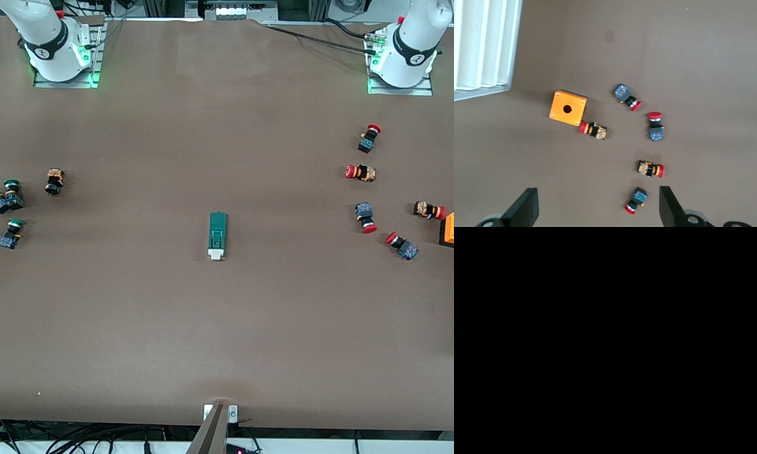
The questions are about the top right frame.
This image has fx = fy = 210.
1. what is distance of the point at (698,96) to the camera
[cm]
57cm
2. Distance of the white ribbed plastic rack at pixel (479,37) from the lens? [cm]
40cm
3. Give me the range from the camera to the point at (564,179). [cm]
62cm
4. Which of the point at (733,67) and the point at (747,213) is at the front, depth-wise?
the point at (733,67)
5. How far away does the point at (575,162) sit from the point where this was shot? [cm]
61cm
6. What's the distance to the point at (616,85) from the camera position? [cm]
56cm
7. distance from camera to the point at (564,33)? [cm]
54cm
